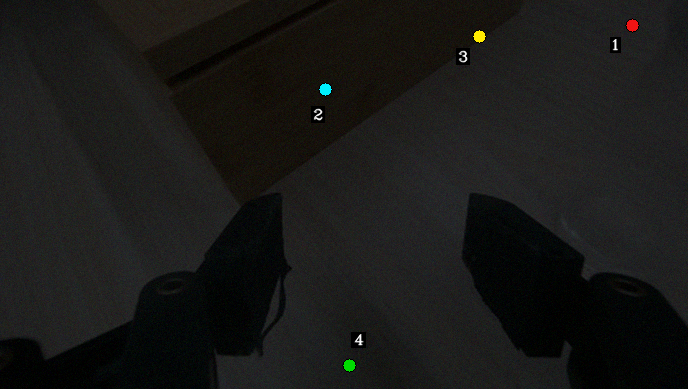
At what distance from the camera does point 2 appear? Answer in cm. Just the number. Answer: 16.1
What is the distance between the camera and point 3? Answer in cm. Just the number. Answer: 22.5
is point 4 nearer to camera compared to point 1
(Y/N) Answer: Y.
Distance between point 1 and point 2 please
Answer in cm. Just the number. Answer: 21.4
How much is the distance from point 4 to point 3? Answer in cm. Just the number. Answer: 20.8
